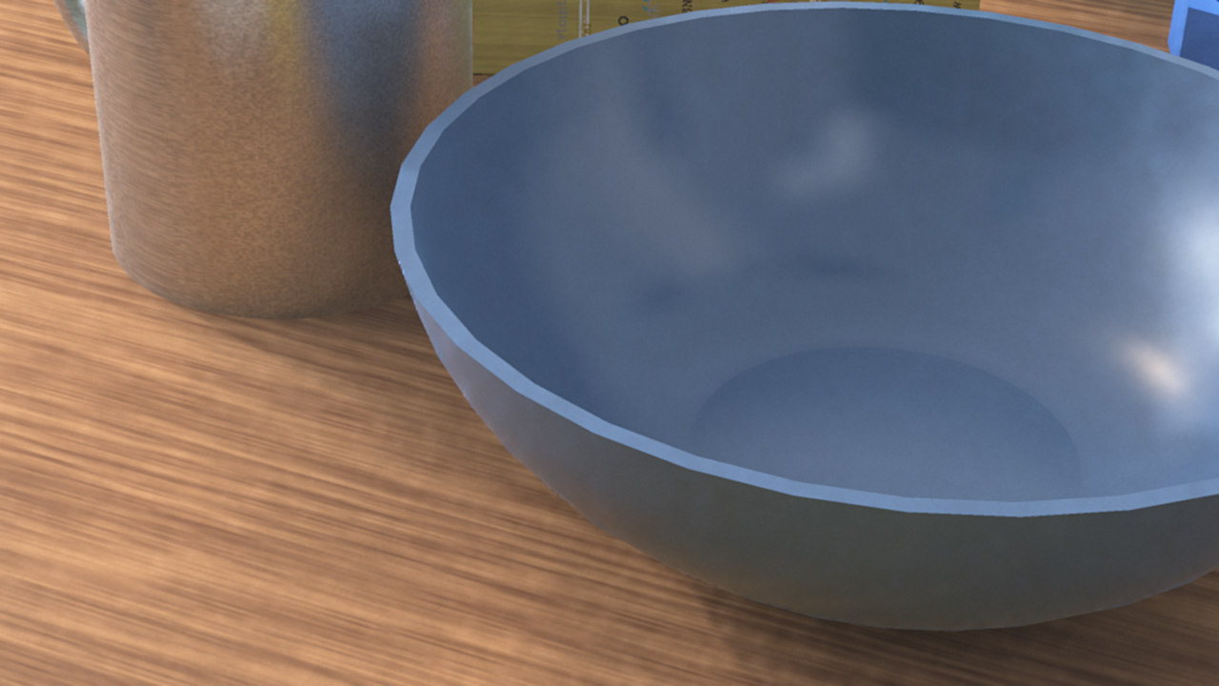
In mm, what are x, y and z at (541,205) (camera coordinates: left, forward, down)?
(12, 369, -24)

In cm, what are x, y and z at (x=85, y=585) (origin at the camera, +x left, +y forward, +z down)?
(7.9, 32.3, 3.7)

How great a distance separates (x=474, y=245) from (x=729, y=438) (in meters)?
0.053

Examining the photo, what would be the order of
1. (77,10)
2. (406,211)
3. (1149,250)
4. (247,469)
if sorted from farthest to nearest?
(77,10), (1149,250), (247,469), (406,211)

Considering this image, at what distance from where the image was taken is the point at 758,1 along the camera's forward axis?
46.9 centimetres

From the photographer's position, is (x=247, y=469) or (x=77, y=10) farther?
(x=77, y=10)

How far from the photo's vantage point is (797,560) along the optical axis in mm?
274

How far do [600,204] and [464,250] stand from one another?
40mm

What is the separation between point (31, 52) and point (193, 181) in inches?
5.04

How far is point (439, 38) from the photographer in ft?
1.244

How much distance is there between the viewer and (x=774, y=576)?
0.919ft

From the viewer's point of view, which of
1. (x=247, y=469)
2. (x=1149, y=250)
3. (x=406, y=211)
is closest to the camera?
(x=406, y=211)

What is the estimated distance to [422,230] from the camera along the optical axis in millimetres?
328

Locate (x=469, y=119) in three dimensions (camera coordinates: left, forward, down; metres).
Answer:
(0.023, 0.353, -0.037)

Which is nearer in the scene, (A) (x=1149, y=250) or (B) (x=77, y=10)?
(A) (x=1149, y=250)

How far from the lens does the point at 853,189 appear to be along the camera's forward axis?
395 mm

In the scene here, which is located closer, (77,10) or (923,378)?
(923,378)

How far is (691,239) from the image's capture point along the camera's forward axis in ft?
1.266

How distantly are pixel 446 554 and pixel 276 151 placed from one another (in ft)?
0.275

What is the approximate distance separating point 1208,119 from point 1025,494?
79 mm

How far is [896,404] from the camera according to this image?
0.363 m

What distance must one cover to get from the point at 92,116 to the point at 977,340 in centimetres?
19.9

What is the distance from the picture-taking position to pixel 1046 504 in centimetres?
26.3
